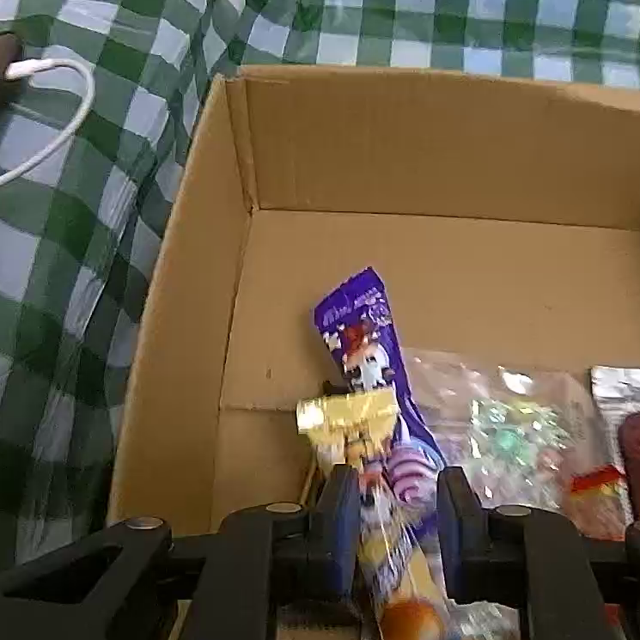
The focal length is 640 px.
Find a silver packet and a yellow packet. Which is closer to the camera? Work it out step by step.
Silver packet: at (625, 392), depth ≈ 31.2 cm
Yellow packet: at (345, 425), depth ≈ 24.1 cm
Comparison: 24.1 < 31.2
Closer to the camera: yellow packet
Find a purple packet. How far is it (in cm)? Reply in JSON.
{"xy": [371, 352], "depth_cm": 26.8}
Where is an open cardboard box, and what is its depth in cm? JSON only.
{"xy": [487, 162], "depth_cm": 34.2}
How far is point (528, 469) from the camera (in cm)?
28.2
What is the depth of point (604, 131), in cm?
31.9
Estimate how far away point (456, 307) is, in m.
0.34
